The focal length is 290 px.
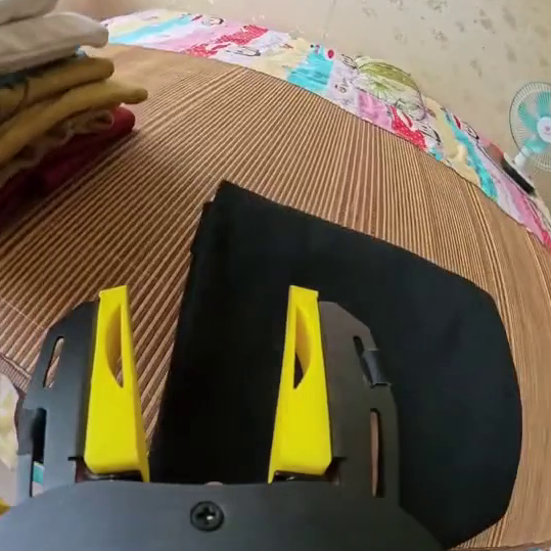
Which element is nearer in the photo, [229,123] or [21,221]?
[21,221]

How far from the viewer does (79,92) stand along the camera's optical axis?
0.232 meters

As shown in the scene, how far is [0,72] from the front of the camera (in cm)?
14.2

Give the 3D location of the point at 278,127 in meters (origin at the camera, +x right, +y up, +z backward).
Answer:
(0.016, 0.273, -0.500)

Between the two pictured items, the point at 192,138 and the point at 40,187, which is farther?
the point at 192,138

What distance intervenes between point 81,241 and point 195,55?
72.5 cm

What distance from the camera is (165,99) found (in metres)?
0.462

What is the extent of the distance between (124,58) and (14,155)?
60.8cm

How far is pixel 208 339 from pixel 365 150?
512mm

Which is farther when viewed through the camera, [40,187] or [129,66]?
[129,66]

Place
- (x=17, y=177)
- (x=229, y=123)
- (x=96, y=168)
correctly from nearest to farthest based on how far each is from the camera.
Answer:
(x=17, y=177), (x=96, y=168), (x=229, y=123)

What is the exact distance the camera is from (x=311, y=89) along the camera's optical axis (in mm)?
704

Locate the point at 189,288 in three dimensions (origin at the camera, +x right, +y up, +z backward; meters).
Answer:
(-0.077, -0.012, -0.250)

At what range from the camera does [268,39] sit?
99.0 centimetres

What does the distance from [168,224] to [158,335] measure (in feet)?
0.429

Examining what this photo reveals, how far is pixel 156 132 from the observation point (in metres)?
0.391

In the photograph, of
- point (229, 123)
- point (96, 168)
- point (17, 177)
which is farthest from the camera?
point (229, 123)

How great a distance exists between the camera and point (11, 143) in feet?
0.587

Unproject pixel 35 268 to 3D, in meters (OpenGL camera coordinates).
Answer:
(-0.228, 0.011, -0.210)

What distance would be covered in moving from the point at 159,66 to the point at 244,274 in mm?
640

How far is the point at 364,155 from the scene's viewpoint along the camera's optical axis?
1.774 ft

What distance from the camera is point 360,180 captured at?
47.4cm

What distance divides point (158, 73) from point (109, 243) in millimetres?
536
